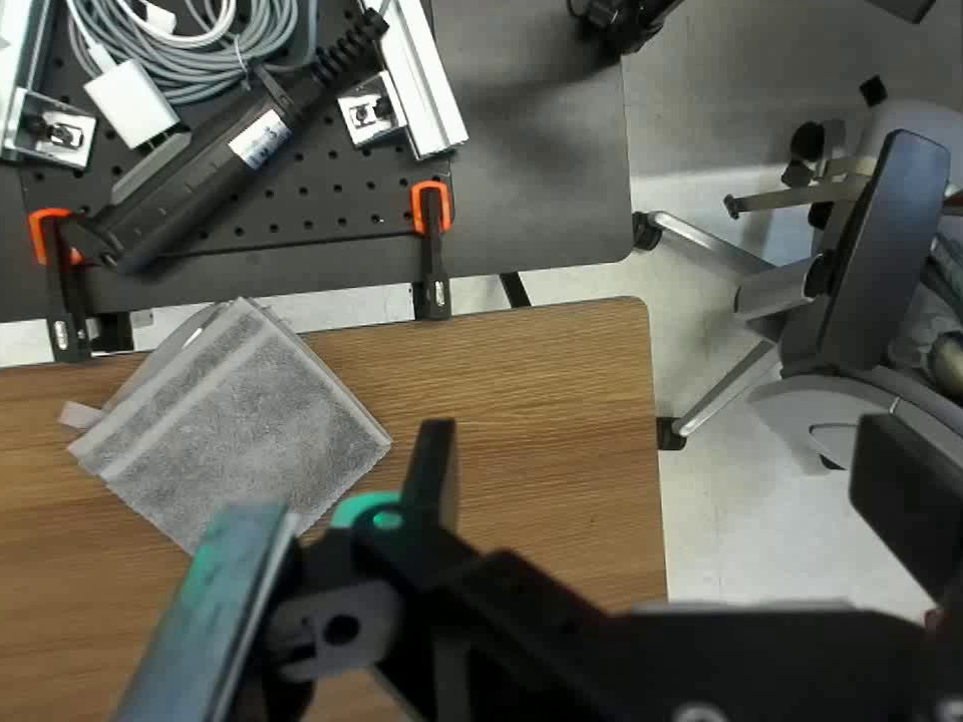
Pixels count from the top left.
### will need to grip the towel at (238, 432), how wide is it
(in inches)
7.1 in.

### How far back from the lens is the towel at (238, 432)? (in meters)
0.560 m.

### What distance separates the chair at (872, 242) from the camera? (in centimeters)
80.3 cm.

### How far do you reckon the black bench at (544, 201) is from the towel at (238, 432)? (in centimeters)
31.1 cm.

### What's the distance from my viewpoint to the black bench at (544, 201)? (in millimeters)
632 mm.

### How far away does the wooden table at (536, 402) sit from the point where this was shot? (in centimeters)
65.3 cm.

